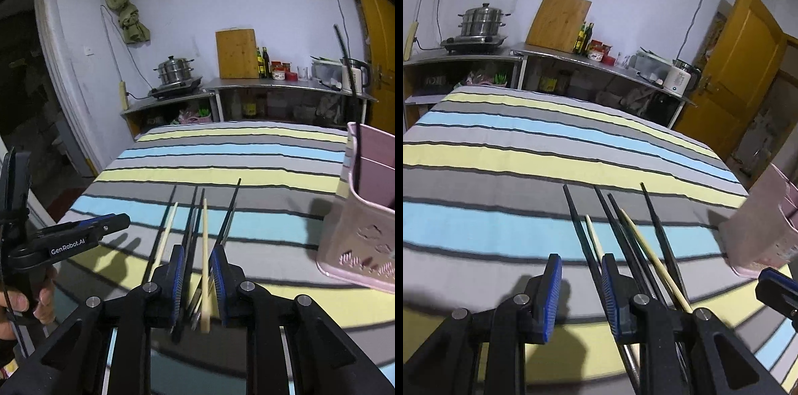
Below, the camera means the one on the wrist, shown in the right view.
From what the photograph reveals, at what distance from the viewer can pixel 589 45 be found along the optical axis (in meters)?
1.144

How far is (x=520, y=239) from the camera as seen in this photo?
0.169 metres

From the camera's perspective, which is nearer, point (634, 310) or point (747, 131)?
point (634, 310)

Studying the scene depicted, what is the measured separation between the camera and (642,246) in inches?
8.46

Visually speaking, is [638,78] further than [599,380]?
Yes

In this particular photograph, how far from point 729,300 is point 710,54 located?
1.594 metres

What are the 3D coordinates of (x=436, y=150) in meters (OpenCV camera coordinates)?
(-0.207, -0.063, 0.197)

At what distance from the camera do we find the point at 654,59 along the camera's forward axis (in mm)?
1146

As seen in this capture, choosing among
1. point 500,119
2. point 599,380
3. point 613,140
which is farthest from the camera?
point 613,140

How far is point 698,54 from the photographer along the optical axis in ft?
4.362

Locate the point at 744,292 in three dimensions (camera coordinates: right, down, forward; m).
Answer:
(0.210, 0.131, 0.218)

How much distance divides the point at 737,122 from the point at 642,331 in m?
2.077

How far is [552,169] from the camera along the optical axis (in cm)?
24.8

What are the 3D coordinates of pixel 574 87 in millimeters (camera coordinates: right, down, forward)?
(-167, -771, 1286)

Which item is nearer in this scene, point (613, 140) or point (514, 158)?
point (514, 158)

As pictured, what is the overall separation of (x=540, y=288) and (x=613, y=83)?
1.545 meters

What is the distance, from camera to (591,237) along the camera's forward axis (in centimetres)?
19.9

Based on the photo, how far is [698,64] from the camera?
1.330 meters

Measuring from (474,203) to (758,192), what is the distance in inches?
14.13

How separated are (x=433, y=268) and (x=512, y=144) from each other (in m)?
0.191

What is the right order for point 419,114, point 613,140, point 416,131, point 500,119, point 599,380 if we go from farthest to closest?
point 419,114 > point 613,140 > point 500,119 > point 416,131 > point 599,380

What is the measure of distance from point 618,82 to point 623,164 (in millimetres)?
1312

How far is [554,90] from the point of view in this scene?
1.277m
